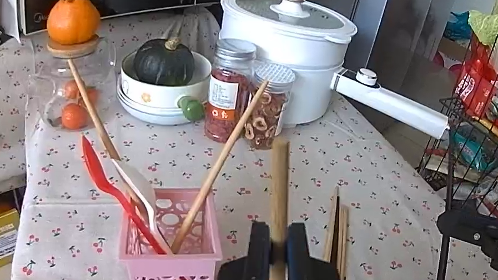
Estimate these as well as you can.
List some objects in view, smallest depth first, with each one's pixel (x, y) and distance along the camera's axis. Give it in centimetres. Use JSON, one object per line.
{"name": "red spoon", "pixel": [91, 161], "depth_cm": 22.9}
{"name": "white spoon", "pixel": [143, 189], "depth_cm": 25.6}
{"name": "glass jar", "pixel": [55, 93], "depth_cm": 41.0}
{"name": "glass jar", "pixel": [230, 83], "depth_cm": 45.9}
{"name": "white bowl", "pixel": [145, 96], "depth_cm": 46.8}
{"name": "dark green pumpkin", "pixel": [169, 62], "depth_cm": 48.6}
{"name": "white bowl", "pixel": [163, 116], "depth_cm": 48.7}
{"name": "glass jar", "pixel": [265, 123], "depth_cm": 49.4}

